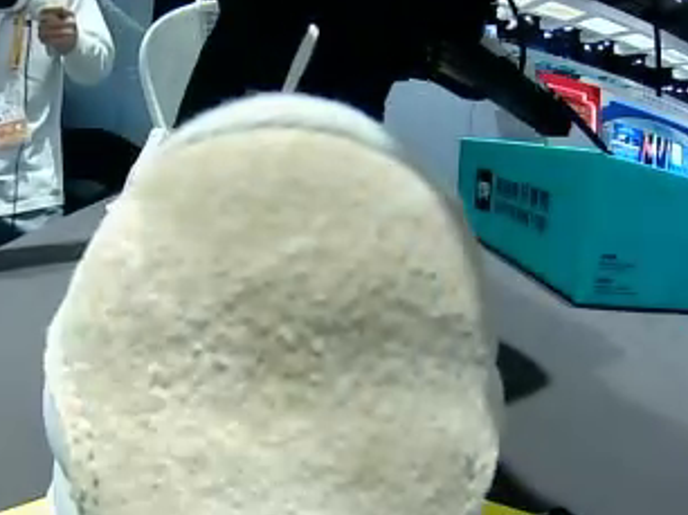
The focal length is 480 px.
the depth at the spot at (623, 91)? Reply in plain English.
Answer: From the lens, the spot at (623, 91) is about 588.5 cm away.
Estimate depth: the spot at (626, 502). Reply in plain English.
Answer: The distance between the lens and the spot at (626, 502) is 15.5 cm.
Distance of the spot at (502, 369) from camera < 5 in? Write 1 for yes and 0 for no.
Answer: 0
